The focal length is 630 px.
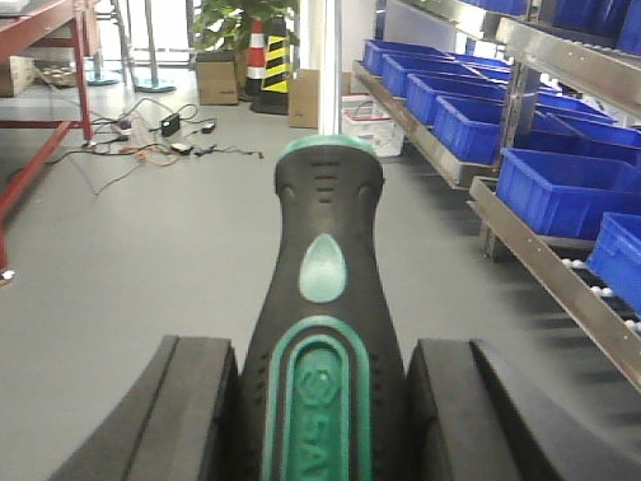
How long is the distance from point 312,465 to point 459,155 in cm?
237.2

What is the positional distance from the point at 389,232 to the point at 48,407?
1471mm

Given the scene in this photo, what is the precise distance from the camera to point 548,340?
6.610 feet

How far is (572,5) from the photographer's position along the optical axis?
214.7 centimetres

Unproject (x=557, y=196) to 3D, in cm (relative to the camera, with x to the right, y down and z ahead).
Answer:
(67.2, -12.5, 178.3)

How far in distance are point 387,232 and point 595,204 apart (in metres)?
0.975

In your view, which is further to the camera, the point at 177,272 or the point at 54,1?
the point at 54,1

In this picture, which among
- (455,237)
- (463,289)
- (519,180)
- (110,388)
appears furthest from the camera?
(455,237)

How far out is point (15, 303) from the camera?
2069 millimetres

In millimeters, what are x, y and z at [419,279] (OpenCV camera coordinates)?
(361, 142, 2315)

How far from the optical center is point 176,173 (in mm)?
3108

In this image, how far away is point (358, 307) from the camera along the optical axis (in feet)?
0.355

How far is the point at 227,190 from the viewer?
2940 mm

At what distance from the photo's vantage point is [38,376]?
176.7 cm

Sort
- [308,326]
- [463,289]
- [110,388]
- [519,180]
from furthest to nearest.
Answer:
[463,289] > [519,180] > [110,388] > [308,326]

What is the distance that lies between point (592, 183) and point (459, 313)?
2.093ft

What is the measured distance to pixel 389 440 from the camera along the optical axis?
96 millimetres

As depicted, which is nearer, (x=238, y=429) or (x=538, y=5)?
(x=238, y=429)

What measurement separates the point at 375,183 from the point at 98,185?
2.988 m

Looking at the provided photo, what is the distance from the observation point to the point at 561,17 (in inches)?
84.50

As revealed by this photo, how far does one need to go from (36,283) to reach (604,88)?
185.0cm

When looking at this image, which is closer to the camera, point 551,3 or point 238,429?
point 238,429

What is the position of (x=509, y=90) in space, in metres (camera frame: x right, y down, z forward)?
(0.647, -0.514, 2.143)
